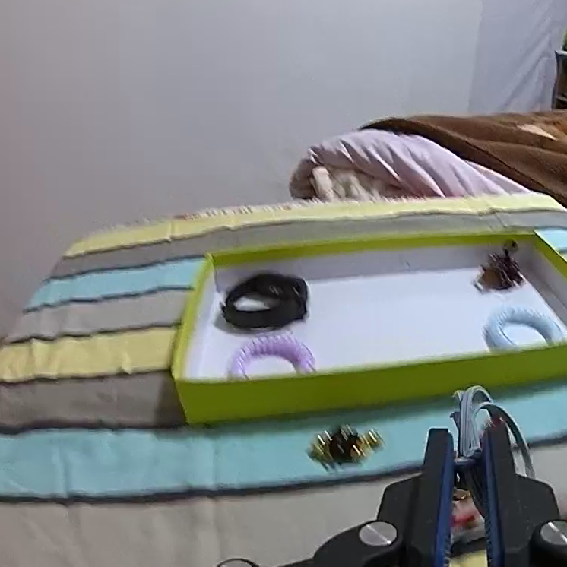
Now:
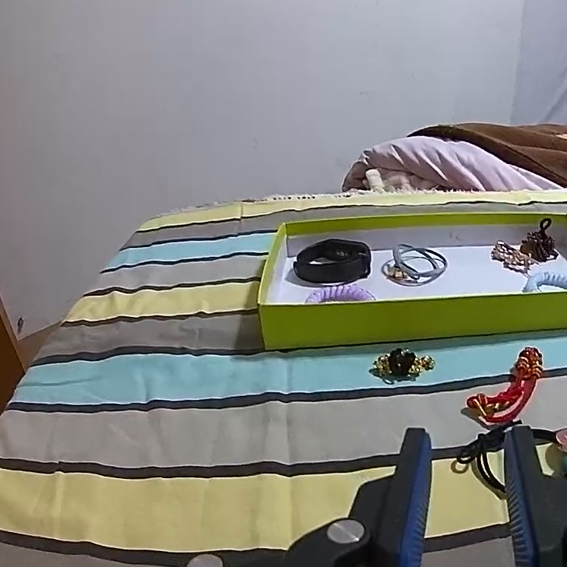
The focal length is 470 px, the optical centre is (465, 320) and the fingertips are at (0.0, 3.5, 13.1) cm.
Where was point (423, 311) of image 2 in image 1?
[367, 372]
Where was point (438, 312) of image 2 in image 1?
[385, 374]
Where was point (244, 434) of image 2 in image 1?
[170, 540]
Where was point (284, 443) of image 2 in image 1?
[214, 551]
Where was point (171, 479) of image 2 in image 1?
out of view
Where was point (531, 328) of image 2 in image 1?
[494, 385]
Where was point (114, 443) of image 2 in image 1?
[37, 547]
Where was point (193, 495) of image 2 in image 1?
out of view
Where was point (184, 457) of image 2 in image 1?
out of view
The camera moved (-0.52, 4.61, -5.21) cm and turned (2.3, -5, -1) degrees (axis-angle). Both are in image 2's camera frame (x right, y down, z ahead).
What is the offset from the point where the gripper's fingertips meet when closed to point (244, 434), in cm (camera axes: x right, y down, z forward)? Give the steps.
Same point in image 1: (170, 540)
Lens distortion: too large to triangulate
Depth ≈ 22.9 cm
Right of the camera ≈ -12.0 cm
Down from the camera ≈ 6.2 cm
Offset = (right, down, depth) - fingertips = (-12.0, 6.2, 22.9) - (0.0, 3.5, 13.1) = (-12.0, 2.7, 9.8) cm
Would closing now pinch that exact spot? no
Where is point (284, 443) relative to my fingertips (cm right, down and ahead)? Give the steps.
Same point in image 1: (214, 551)
Lens distortion: too large to triangulate
Depth ≈ 22.8 cm
Right of the camera ≈ -9.5 cm
Down from the camera ≈ 6.5 cm
Offset = (right, down, depth) - fingertips = (-9.5, 6.5, 22.8) - (0.0, 3.5, 13.1) = (-9.5, 3.0, 9.7) cm
Would closing now pinch that exact spot? no
